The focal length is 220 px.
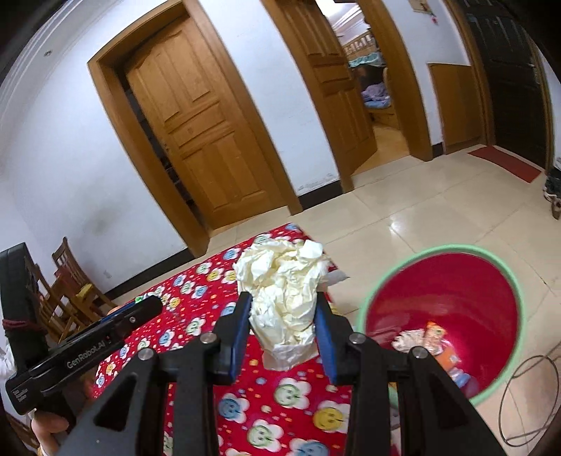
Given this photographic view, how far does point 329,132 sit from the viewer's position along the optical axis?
4.359ft

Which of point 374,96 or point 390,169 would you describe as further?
point 374,96

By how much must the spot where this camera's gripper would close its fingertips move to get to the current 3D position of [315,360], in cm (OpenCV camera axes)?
(3.6, 8.8, 7.6)

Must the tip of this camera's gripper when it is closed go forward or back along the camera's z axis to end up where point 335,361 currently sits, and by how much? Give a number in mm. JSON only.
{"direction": "back", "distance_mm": 63}

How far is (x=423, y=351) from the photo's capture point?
6.0cm

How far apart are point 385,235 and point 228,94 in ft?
4.69

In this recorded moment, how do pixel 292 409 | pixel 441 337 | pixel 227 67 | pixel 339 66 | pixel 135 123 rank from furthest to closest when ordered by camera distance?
pixel 339 66 > pixel 135 123 > pixel 227 67 > pixel 441 337 > pixel 292 409

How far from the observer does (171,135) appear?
1471 mm

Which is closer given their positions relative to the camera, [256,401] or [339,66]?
[256,401]

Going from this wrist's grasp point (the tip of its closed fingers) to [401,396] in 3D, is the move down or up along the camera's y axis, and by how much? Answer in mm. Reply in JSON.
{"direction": "down", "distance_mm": 18}

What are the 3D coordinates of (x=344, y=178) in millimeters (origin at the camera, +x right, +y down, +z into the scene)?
(481, -503, 1534)

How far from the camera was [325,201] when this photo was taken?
1.61 meters

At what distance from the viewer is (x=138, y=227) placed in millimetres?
1514

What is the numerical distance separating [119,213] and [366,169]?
2209 mm

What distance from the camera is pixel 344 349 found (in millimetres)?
72

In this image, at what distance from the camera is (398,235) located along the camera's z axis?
1053mm

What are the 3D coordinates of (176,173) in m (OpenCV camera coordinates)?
(-0.934, -0.637, 1.695)

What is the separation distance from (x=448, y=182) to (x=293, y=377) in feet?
5.46

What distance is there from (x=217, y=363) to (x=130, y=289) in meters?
2.44

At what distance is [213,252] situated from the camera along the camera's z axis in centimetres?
170.3

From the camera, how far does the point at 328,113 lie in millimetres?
1246

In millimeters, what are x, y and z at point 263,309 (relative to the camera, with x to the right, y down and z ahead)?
(-8, 30, 96)

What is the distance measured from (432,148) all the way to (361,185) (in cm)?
82.6

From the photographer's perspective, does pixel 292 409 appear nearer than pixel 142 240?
Yes

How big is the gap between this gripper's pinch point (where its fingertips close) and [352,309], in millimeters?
824

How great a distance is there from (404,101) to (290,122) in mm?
1128

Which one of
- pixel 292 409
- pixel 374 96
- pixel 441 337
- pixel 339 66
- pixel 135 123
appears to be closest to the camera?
pixel 292 409
